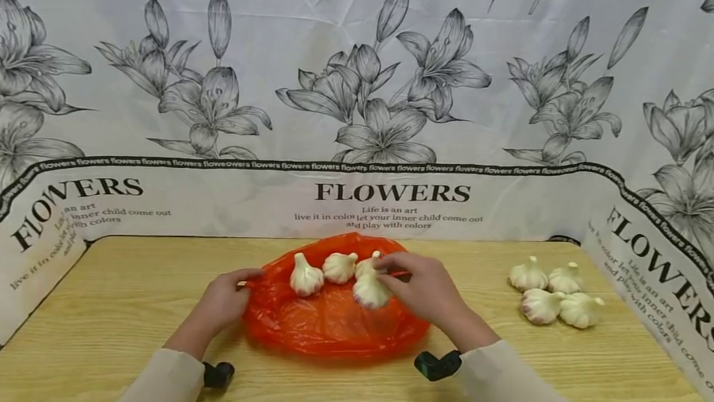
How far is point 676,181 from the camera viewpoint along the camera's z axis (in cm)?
58.4

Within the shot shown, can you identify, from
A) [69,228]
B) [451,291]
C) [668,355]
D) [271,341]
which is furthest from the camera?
[69,228]

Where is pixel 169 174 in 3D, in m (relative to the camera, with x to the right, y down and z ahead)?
(-0.344, -0.054, 0.700)

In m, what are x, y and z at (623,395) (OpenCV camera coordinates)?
(0.371, 0.300, 0.539)

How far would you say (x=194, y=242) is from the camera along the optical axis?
0.772m

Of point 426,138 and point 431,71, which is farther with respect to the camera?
point 426,138

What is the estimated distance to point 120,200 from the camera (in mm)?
731

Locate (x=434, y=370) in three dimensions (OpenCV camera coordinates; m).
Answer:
(0.092, 0.223, 0.455)

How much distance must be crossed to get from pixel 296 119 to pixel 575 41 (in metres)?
0.450

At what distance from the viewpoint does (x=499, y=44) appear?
58.1cm

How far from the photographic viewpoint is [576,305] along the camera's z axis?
2.027 feet

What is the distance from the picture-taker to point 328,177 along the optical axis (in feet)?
2.338

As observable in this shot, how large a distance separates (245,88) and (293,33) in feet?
0.402

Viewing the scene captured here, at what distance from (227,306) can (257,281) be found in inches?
3.44

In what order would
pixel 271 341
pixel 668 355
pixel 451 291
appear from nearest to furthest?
1. pixel 451 291
2. pixel 271 341
3. pixel 668 355

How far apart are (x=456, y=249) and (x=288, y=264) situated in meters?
0.362

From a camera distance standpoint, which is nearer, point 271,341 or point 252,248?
point 271,341

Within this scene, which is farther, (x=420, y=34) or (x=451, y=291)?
(x=420, y=34)

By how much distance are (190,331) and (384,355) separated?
26.8cm

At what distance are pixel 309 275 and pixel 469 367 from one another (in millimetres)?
307

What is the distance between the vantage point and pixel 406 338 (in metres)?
0.569

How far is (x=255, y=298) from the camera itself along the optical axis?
23.49 inches

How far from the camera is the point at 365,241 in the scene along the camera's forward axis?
70.1 centimetres
